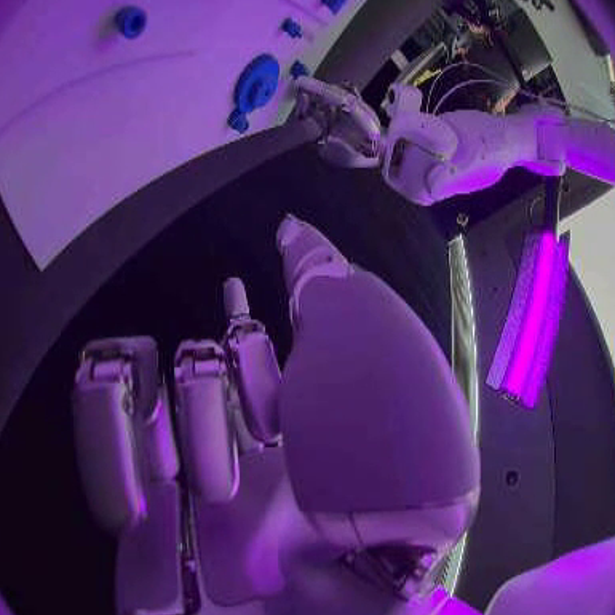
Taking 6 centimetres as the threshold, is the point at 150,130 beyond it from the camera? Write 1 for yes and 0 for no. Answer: 1
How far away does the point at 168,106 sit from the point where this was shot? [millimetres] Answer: It's about 126 millimetres away.
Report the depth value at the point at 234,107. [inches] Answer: Around 7.9 inches.
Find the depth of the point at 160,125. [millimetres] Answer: The depth is 133 millimetres.
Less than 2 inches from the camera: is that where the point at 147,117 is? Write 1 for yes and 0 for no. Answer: 0
